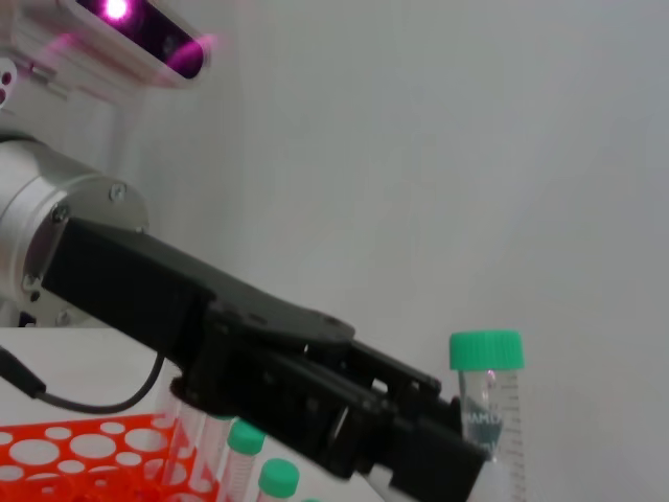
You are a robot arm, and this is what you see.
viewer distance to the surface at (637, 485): 39.5 cm
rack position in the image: (85, 455)
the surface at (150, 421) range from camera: 50.3 cm
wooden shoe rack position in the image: no wooden shoe rack visible
